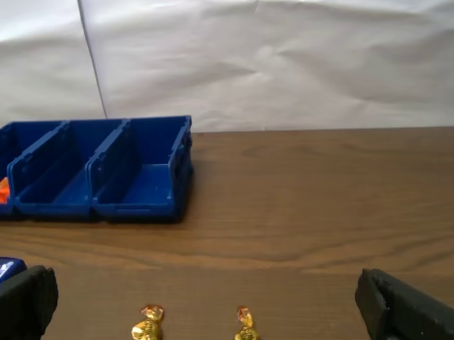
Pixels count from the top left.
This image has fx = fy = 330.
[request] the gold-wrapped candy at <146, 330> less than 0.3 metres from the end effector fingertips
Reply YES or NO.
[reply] YES
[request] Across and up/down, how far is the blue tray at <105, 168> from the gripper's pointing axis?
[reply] left: 134 millimetres, down: 114 millimetres
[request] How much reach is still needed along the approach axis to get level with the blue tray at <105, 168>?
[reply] 277 millimetres
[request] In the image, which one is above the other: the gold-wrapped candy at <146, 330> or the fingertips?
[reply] the fingertips
